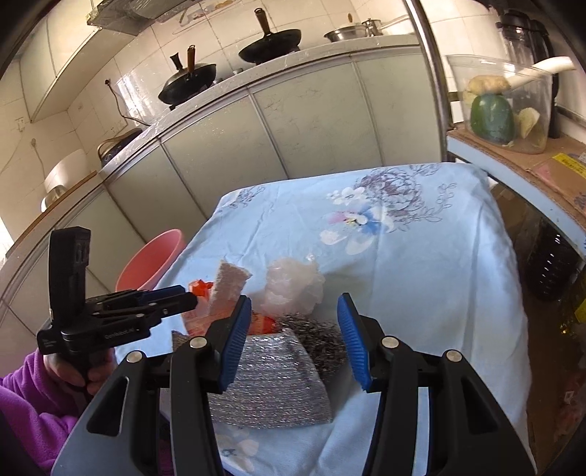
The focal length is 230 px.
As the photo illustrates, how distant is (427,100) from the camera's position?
2.257ft

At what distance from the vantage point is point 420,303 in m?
0.176

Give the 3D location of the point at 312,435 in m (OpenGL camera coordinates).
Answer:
(0.014, -0.145, -0.122)

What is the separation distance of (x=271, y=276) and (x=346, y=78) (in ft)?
2.608

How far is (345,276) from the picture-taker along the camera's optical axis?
236 mm

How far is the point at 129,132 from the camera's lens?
32.84 inches

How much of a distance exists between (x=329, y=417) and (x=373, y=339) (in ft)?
0.344

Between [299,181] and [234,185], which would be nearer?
[299,181]

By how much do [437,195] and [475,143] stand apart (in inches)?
6.15

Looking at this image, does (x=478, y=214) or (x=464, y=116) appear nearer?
(x=478, y=214)

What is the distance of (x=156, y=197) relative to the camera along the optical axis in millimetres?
843

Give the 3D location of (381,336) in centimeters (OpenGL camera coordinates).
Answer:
(3.6, -3.9, -8.2)

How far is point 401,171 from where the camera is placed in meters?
0.317

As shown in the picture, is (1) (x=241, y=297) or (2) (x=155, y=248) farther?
(2) (x=155, y=248)

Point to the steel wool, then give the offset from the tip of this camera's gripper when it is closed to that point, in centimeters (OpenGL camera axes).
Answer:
(322, 338), offset (1.9, -3.1, -1.7)

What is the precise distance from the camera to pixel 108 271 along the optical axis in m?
0.682

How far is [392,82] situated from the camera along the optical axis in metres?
0.650

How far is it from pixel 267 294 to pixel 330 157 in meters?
0.758
